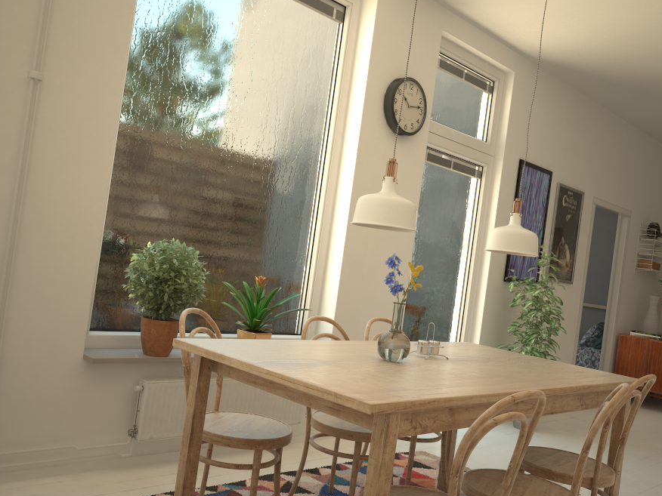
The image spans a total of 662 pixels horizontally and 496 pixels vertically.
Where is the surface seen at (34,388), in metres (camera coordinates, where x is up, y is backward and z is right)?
(-0.59, -2.82, -1.24)

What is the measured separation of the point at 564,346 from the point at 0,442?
502 centimetres

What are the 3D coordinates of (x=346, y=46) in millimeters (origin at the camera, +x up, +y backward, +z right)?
(1247, -4139, 96)

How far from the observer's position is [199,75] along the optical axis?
346cm

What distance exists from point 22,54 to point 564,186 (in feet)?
15.3

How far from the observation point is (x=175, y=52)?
3.34m

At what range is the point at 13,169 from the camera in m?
2.68

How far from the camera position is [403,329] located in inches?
187

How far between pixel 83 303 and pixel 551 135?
4.28 meters

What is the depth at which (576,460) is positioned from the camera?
272 centimetres

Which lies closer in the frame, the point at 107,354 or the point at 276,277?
the point at 107,354

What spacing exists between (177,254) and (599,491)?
6.87 feet

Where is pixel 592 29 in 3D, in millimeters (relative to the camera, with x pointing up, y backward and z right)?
(1501, -4584, 1789)

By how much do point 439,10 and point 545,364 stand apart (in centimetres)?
264

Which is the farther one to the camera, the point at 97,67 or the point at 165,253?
the point at 165,253

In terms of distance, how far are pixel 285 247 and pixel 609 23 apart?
2.64m

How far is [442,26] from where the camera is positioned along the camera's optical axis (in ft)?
15.0

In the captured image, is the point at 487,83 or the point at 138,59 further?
the point at 487,83

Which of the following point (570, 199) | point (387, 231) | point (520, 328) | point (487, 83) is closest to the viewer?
point (387, 231)

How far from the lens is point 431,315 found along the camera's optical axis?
4.95 metres

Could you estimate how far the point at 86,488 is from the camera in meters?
2.81

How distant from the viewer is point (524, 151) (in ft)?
18.0

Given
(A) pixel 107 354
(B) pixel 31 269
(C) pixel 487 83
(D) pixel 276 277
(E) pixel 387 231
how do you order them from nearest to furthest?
(B) pixel 31 269, (A) pixel 107 354, (D) pixel 276 277, (E) pixel 387 231, (C) pixel 487 83
